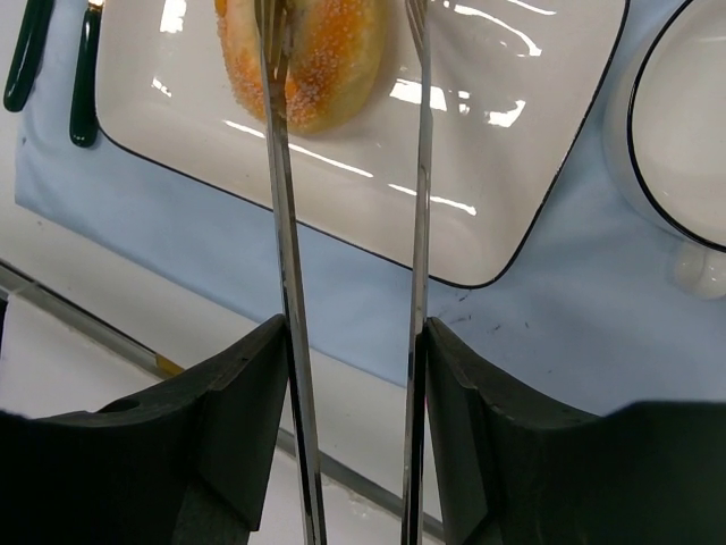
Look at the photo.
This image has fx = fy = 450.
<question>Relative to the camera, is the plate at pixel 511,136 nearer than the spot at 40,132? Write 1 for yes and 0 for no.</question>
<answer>1</answer>
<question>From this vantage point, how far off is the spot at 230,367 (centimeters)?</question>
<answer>roughly 9.8 cm</answer>
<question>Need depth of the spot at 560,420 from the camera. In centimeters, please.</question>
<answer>roughly 6.3 cm</answer>
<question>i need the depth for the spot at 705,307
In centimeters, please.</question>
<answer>roughly 20.9 cm</answer>
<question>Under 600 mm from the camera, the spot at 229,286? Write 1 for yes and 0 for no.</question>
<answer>1</answer>
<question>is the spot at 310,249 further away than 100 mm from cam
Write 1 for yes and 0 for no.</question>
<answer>1</answer>
